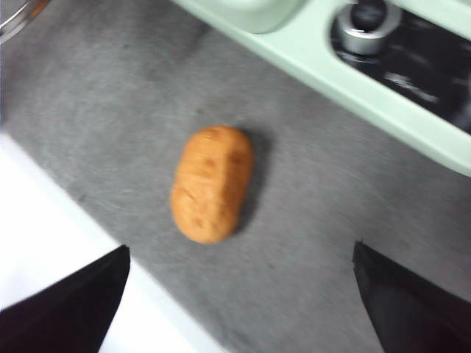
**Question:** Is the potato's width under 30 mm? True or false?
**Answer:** false

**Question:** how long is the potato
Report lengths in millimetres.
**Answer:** About 89 mm.

